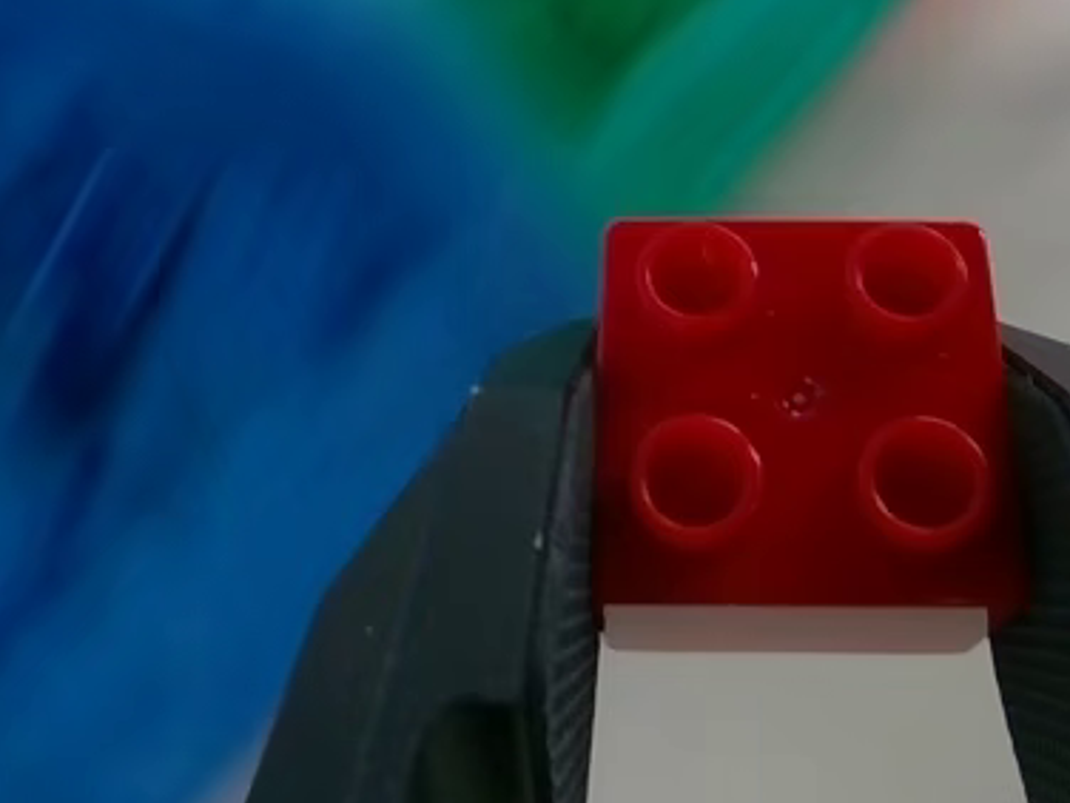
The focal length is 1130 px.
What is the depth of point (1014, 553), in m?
0.082
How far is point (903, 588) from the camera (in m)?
0.082
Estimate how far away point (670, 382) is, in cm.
9.1
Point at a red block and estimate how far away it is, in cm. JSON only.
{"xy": [798, 417], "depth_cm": 8.9}
